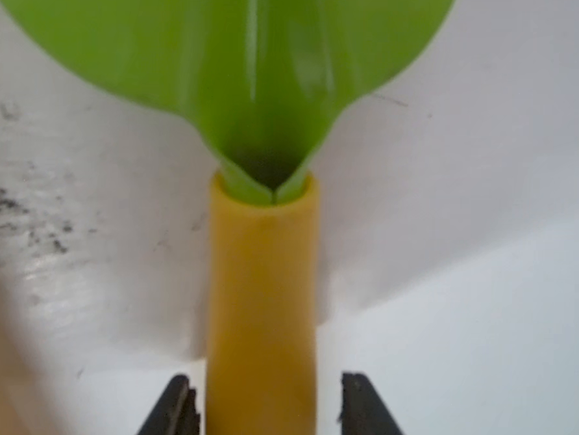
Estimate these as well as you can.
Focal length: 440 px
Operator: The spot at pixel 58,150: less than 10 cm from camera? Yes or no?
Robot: yes
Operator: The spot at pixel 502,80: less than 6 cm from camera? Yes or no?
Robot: no
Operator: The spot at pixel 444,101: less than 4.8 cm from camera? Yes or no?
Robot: no
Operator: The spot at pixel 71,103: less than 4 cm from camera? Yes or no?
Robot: no
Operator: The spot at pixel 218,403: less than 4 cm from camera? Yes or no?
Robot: no
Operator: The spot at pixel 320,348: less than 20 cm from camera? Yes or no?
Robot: yes
